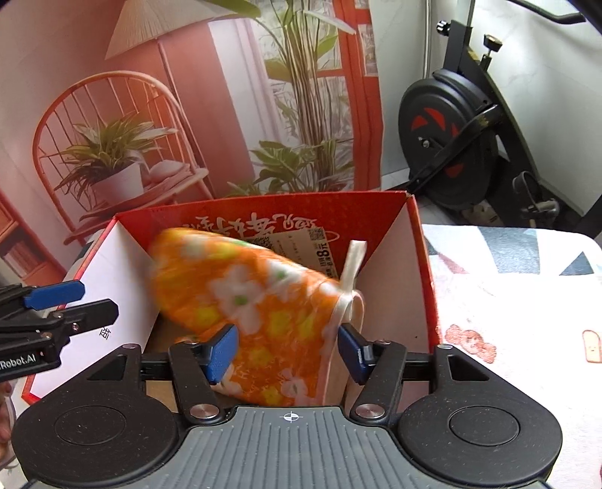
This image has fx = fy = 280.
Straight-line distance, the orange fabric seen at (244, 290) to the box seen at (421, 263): twelve centimetres.
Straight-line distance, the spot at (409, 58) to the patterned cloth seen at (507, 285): one hundred six centimetres.
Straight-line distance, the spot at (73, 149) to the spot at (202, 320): fifty-nine centimetres.
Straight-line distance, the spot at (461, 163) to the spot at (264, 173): sixty-three centimetres.
